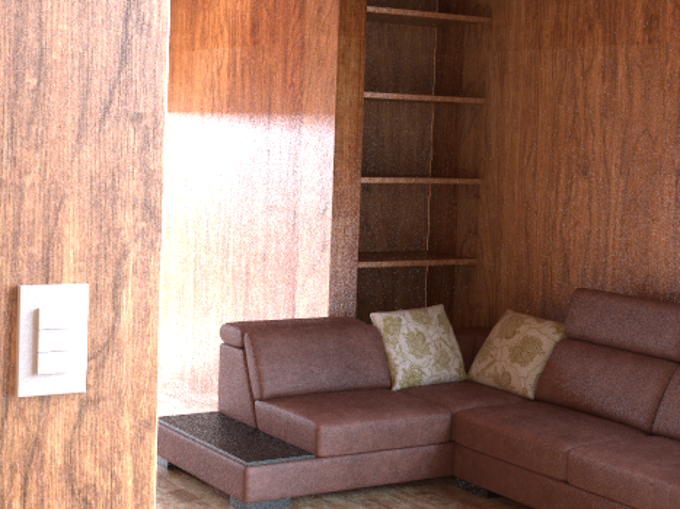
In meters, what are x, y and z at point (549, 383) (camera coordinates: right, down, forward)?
(0.83, 0.51, 5.19)

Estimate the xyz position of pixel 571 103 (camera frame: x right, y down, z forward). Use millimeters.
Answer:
(1000, -652, 5577)

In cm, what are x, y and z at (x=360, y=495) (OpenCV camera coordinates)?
(8, 90, 489)

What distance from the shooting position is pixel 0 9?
4.58 feet

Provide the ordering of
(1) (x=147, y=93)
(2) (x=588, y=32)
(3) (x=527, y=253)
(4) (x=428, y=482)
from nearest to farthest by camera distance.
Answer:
(1) (x=147, y=93)
(4) (x=428, y=482)
(2) (x=588, y=32)
(3) (x=527, y=253)

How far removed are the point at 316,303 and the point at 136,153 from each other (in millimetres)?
4284

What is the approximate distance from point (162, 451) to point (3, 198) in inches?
150

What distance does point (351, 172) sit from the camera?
5.68 m

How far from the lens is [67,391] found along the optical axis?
1477 mm

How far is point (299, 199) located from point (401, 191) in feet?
2.24

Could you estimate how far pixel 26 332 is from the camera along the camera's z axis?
1.44 m

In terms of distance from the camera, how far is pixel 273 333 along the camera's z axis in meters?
5.17

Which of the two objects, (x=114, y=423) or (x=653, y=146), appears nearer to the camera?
(x=114, y=423)

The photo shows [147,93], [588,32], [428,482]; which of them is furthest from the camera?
[588,32]

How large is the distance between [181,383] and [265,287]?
3.31 ft

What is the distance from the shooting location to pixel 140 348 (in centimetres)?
153

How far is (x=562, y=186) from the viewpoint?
18.5ft

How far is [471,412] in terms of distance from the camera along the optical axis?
4986 mm

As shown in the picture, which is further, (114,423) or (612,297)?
(612,297)

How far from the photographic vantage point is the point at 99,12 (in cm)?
146

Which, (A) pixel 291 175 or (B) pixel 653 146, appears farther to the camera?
(A) pixel 291 175

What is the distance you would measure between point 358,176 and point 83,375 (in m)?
4.26

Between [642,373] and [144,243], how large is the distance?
3.62 meters
